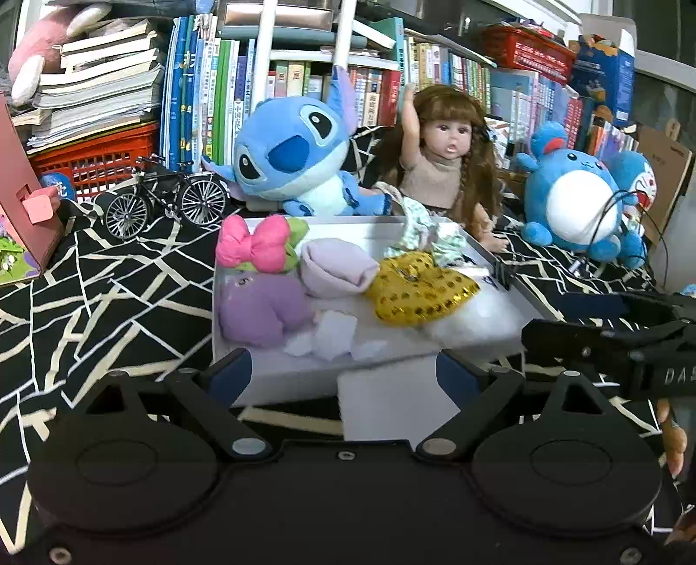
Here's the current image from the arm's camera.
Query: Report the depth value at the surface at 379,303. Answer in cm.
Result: 24.2cm
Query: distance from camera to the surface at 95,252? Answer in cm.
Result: 31.9cm
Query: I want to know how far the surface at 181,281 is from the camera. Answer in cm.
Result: 29.4cm
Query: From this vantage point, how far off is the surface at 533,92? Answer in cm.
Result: 49.9cm
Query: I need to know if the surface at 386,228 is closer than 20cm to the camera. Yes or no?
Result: no
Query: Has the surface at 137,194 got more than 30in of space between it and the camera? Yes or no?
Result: no
